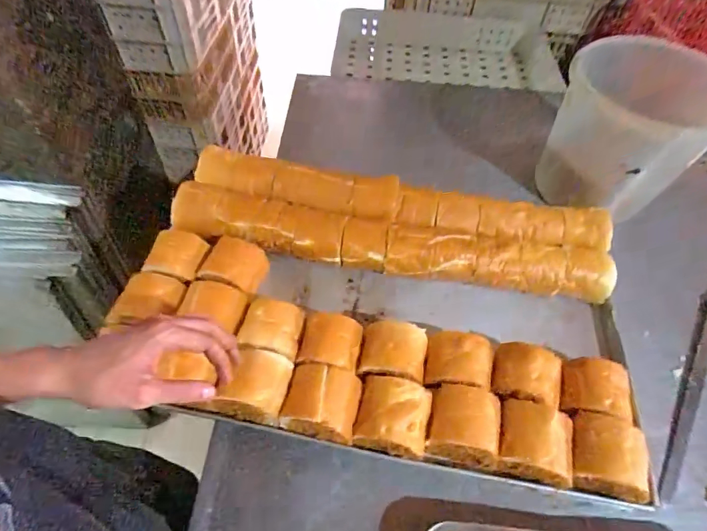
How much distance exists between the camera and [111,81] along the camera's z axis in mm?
1157

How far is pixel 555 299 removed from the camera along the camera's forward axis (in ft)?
2.173

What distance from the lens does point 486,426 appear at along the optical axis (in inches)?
18.96

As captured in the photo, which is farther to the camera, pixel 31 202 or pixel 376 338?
pixel 31 202

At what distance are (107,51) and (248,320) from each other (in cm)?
100.5

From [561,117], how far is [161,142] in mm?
1193

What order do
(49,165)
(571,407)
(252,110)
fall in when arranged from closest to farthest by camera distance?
(571,407)
(49,165)
(252,110)

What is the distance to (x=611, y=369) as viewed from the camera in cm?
53.7

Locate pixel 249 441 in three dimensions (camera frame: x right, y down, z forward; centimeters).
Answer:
(-12.9, 21.7, 51.6)

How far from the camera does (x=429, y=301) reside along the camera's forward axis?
0.666 metres

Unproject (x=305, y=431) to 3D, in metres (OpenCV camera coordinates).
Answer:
(-0.059, 0.201, 0.506)

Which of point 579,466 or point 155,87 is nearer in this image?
point 579,466

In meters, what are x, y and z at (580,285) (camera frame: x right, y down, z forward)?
(0.353, 0.032, 0.650)

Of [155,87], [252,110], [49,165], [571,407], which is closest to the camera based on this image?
[571,407]

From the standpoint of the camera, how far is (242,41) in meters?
1.660

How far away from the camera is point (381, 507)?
0.492 metres

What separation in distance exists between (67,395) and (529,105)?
3.286ft

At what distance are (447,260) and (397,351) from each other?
0.618 ft

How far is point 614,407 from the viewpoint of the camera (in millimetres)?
510

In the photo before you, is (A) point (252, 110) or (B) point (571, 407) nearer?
(B) point (571, 407)

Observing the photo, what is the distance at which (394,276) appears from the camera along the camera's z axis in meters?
0.684

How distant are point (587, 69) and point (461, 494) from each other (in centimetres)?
68.7

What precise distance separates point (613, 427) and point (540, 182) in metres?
0.519
